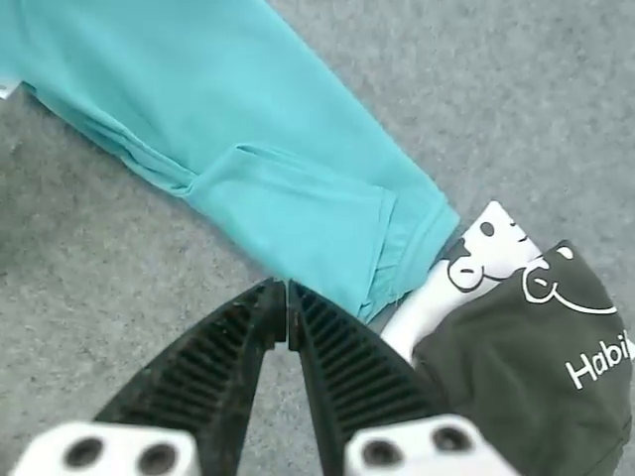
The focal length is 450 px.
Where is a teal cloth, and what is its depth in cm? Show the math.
Location: (201, 91)
Edges: (172, 195), (293, 31)
Size in pixels = √((293 − 172)² + (195 − 31)²) = 204 px
Physical size ≈ 13.4 cm
Distance = focal length × physical size ÷ size in pixels = 450 × 13.4 ÷ 204 = 29.6 cm
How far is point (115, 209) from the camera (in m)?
0.281
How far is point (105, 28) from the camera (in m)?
0.278
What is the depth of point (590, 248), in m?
0.350
